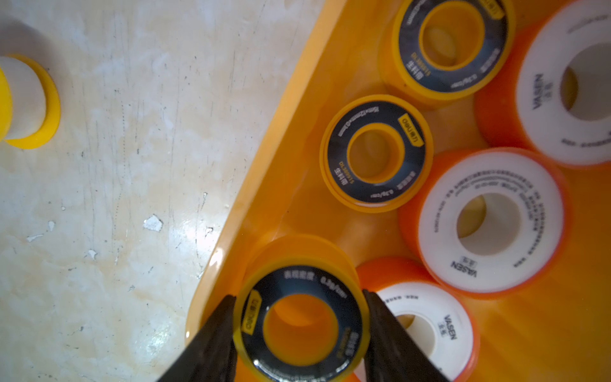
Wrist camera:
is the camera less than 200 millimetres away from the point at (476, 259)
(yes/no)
Yes
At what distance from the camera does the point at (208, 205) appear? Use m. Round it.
It's roughly 0.15 metres from the lens.
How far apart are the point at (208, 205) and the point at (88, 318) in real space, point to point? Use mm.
It comes to 132 millimetres.
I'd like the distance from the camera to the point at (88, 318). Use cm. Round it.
About 16 centimetres.
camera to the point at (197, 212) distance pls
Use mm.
Close to 146 millimetres.
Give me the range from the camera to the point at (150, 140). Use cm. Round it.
Approximately 14 centimetres.
